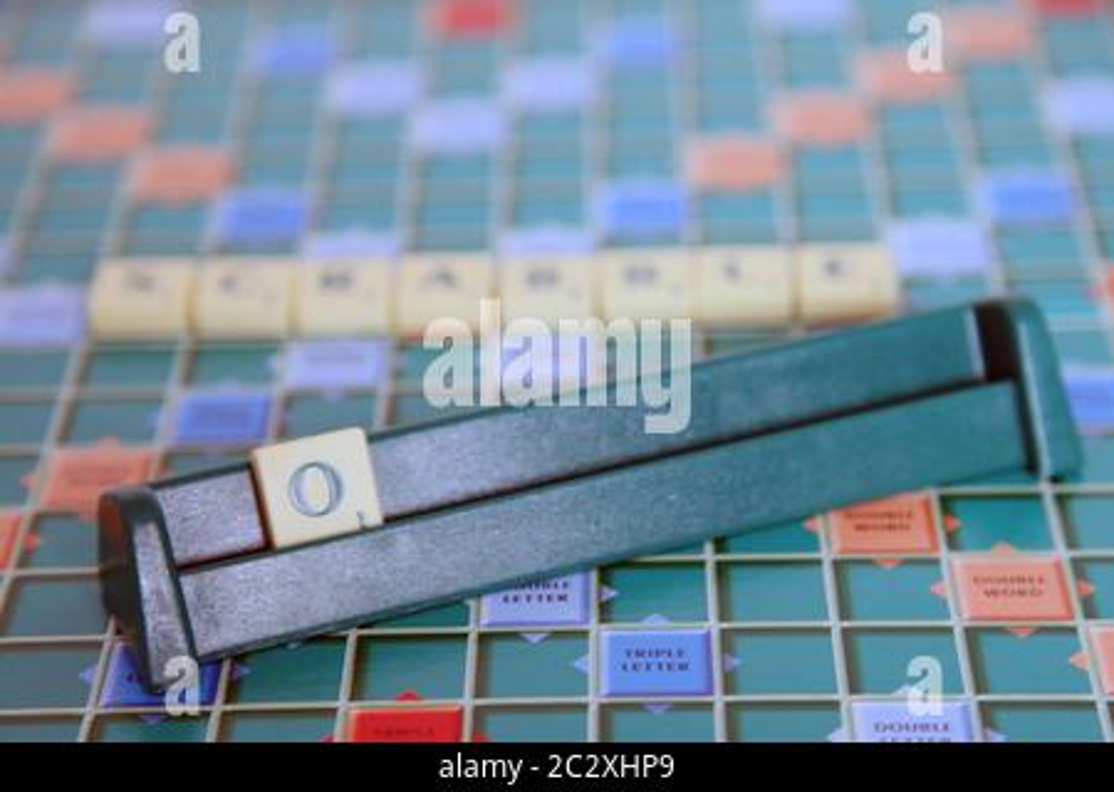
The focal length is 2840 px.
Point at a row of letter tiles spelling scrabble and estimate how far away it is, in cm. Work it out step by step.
Location: (469, 283)
Edge pixels: (90, 305), (892, 283)
Apparent span = sqrt((892 - 90)^2 + (305 - 283)^2) = 802 px
Physical span: about 15.7 cm
Depth = focal length * physical span / apparent span = 2840 * 15.7 / 802 = 55.6 cm
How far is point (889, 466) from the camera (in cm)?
50.6
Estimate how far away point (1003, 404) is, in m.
0.51
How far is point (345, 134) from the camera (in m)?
0.61
